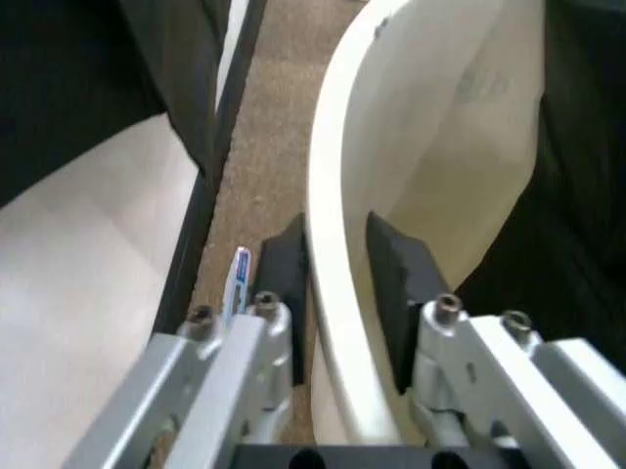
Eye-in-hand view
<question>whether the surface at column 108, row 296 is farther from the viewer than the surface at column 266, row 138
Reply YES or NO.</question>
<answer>NO</answer>
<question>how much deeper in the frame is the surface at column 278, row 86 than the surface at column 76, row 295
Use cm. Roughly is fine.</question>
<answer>31</answer>
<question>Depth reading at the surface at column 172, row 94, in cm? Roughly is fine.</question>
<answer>14</answer>
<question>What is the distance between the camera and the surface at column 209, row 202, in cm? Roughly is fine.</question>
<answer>41</answer>
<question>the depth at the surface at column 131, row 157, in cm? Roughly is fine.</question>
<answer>25</answer>
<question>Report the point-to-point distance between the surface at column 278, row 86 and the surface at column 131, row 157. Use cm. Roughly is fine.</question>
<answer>31</answer>
